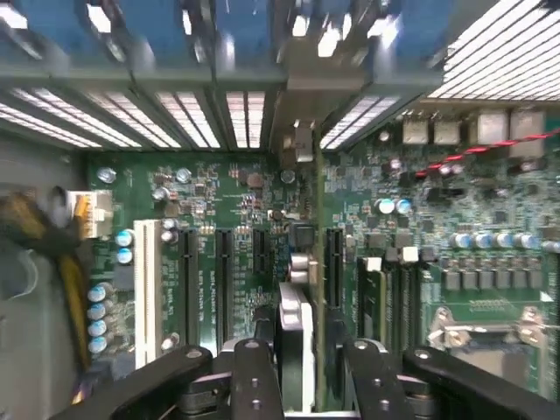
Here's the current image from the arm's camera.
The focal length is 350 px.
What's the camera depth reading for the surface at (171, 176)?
19.3 cm
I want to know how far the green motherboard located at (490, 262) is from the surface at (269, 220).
13.5 cm
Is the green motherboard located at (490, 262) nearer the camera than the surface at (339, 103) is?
no
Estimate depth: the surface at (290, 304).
13.2 cm
